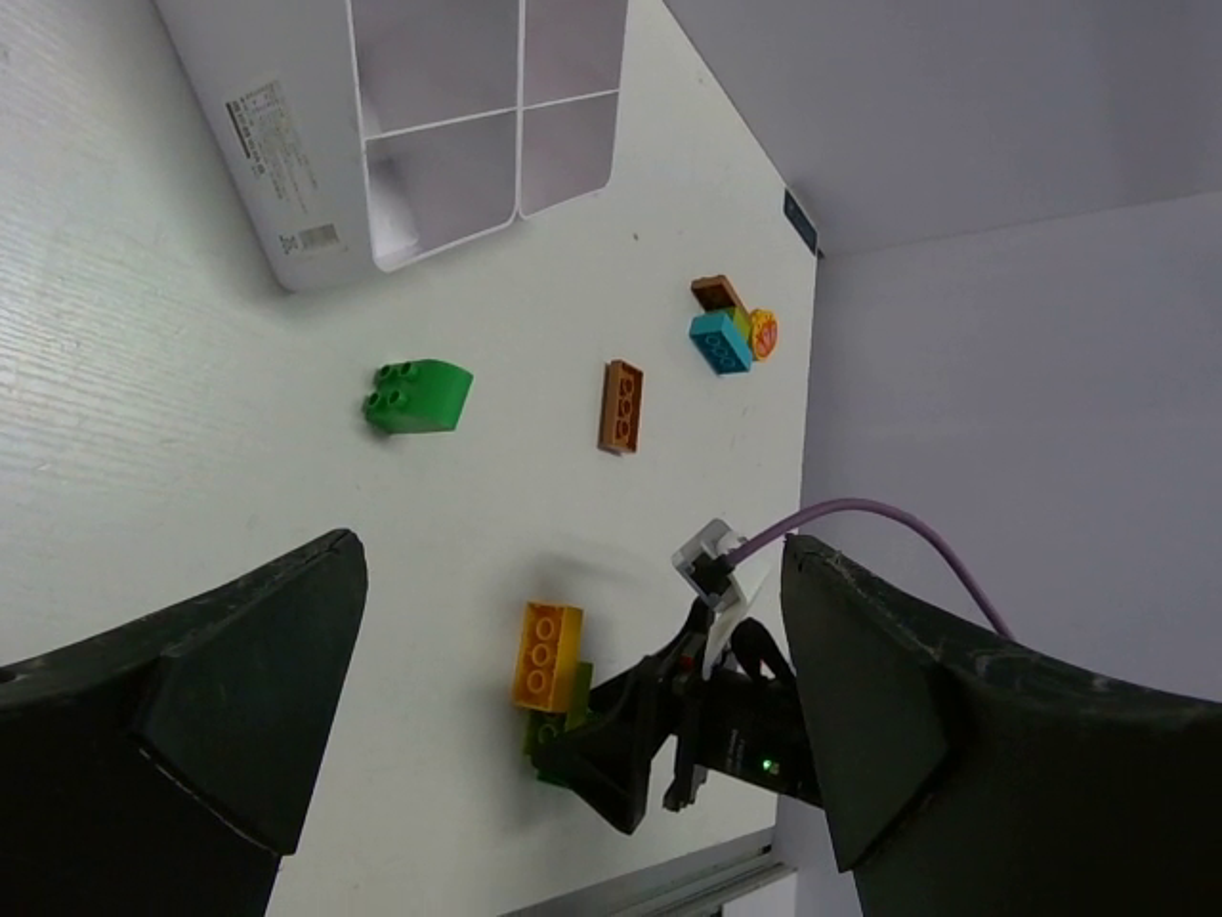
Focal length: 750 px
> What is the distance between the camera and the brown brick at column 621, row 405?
549 mm
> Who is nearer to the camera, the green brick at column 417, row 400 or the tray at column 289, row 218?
the tray
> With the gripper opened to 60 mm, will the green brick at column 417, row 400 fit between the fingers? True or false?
true
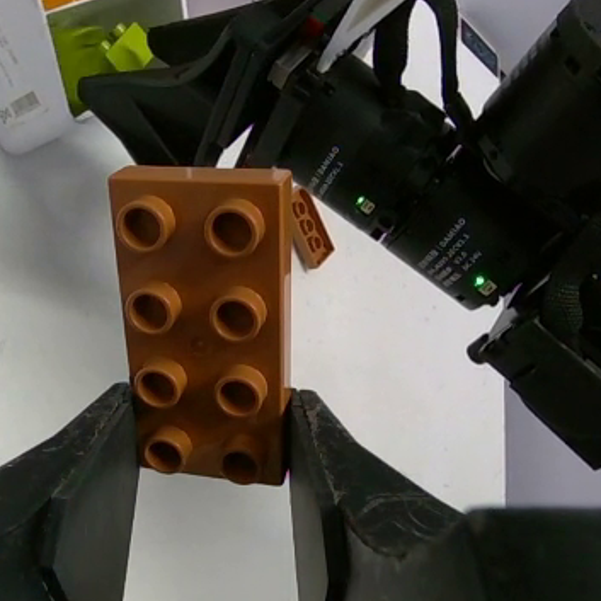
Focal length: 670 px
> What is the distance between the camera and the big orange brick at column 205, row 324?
127 mm
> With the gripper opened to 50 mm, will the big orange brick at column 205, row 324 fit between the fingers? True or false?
true
